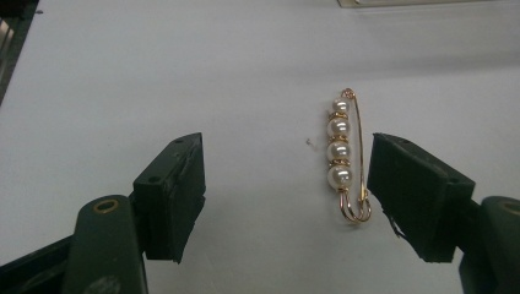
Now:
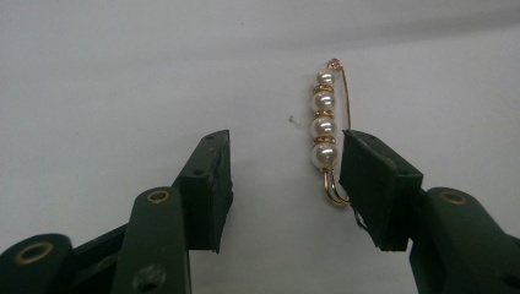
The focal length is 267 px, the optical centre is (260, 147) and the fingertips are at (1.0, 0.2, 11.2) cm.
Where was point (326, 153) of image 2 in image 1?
[342, 175]
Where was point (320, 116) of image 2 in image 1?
[336, 141]
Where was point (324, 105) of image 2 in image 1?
[339, 131]
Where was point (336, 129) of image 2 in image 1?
[351, 152]
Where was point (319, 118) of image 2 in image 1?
[335, 142]
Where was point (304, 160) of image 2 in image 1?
[321, 180]
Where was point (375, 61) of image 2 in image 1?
[385, 93]
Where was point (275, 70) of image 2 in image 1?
[293, 95]
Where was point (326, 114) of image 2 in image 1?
[342, 139]
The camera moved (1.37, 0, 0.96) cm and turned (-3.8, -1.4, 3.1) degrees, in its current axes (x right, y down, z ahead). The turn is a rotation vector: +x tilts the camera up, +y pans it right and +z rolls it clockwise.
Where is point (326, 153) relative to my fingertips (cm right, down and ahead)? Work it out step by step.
In image 1: (342, 175)
Lens distortion: small
Without the rotation = (342, 175) rotated by (3.8, 1.4, -3.1) degrees = (350, 153)
Disparity in x = 350 - 326 = 24 px
Pixels from centre = 350 - 260 = 90 px
Depth = (focal length · move right - pixels from centre · move ahead) / disparity = (267 · 1.37 - 90 · 0.96) / 24 = (365.79 - 86.4) / 24 = 279.39 / 24 = 11.6 cm
Right of the camera = (x - centre x) · depth / focal length = (326 - 260) · 11.6 / 267 = 2.9 cm
Down from the camera = (y - centre y) · depth / focal length = (153 - 147) · 11.6 / 267 = 0.3 cm
Offset = (right, down, depth) - fingertips = (2.9, 0.3, 11.6) - (1.0, 0.2, 11.2) = (1.9, 0.1, 0.4) cm
Would closing now pinch that exact spot? yes
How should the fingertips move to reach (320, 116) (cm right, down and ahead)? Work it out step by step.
In image 1: (336, 141)
Lens distortion: small
Without the rotation = (336, 141) rotated by (3.8, 1.4, -3.1) degrees = (343, 119)
Disparity in x = 343 - 320 = 23 px
Pixels from centre = 343 - 260 = 83 px
Depth = (focal length · move right - pixels from centre · move ahead) / disparity = (267 · 1.37 - 83 · 0.96) / 23 = (365.79 - 79.68) / 23 = 286.11 / 23 = 12.4 cm
Right of the camera = (x - centre x) · depth / focal length = (320 - 260) · 12.4 / 267 = 2.8 cm
Down from the camera = (y - centre y) · depth / focal length = (116 - 147) · 12.4 / 267 = -1.4 cm
Offset = (right, down, depth) - fingertips = (2.8, -1.4, 12.4) - (1.0, 0.2, 11.2) = (1.8, -1.6, 1.2) cm
Would closing now pinch that exact spot? no
